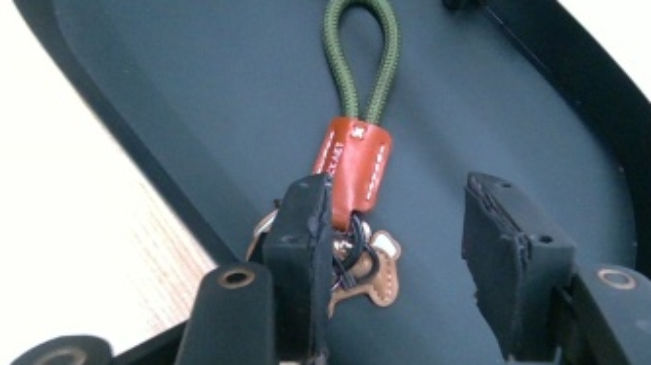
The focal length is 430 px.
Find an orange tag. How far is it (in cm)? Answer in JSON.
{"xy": [356, 147], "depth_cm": 16.4}
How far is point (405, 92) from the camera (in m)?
0.179
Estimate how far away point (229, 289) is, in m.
0.068
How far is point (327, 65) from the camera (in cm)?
17.9
